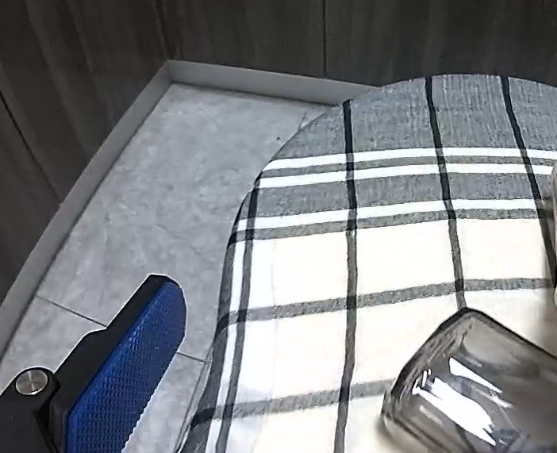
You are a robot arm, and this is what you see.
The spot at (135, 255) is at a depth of 35.7 inches.
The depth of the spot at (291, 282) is 11.2 inches.
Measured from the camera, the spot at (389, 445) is 8.7 inches away.
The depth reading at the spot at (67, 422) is 2.9 inches.
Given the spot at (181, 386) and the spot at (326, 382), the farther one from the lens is the spot at (181, 386).
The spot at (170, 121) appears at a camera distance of 43.6 inches.
